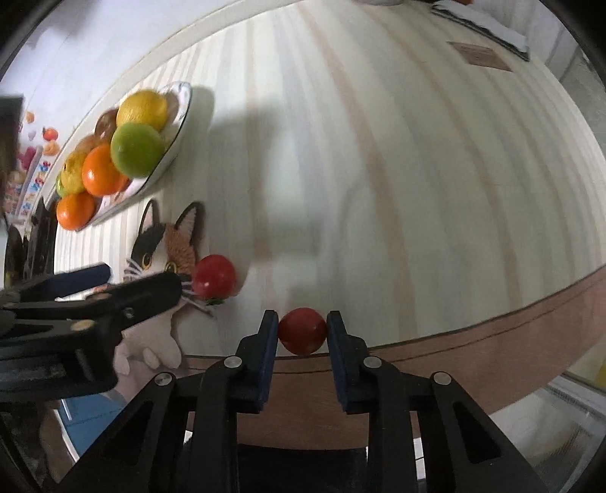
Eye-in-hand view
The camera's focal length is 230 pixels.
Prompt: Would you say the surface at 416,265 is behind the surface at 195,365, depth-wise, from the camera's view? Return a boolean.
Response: False

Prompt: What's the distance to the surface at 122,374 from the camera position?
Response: 18.6 centimeters

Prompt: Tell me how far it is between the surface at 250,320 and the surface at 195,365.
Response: 6.7 centimeters

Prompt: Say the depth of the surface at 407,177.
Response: 13.4 centimeters

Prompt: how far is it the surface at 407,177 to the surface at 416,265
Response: 5.7 centimeters

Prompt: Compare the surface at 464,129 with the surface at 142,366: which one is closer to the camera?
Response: The surface at 464,129

